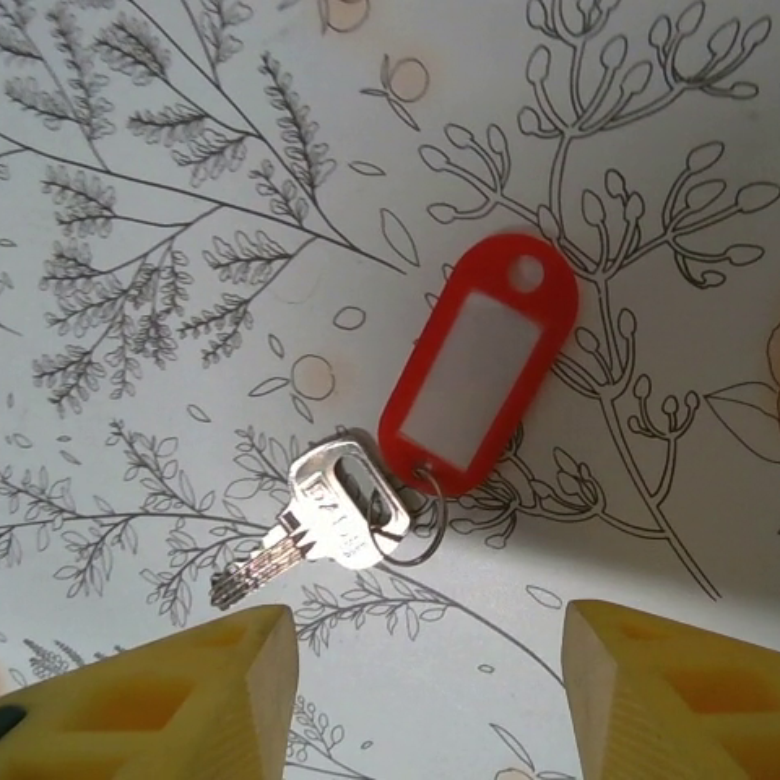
- If the arm is centered on the tag near (485, 368) and needs to be centered on the key near (325, 524), does it move right or left in the camera view?
- left
- Which direction, right or left, is a sideways-moving arm going if it passes over the key near (325, 524) before the tag near (485, 368)?
- right
